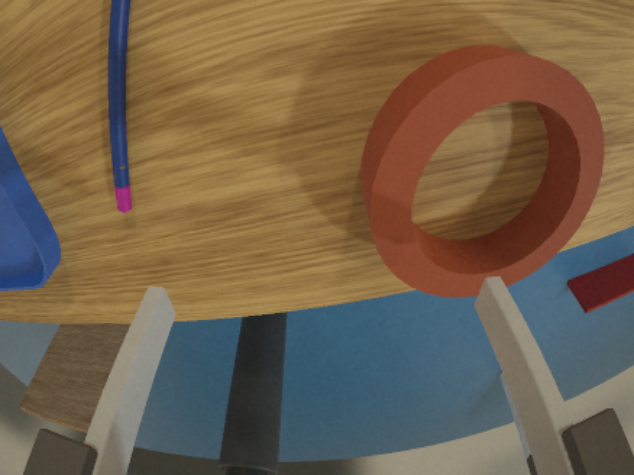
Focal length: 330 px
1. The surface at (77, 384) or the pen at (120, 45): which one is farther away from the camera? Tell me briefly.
The surface at (77, 384) is more distant.
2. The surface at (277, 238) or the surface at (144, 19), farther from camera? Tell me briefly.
The surface at (277, 238) is more distant.
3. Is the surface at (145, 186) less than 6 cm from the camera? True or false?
false
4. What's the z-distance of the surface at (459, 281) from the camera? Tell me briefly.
13.4 cm.
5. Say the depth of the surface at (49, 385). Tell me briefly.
Its depth is about 134.8 cm.
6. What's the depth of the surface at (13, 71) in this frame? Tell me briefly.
The surface at (13, 71) sits about 8.8 cm away.
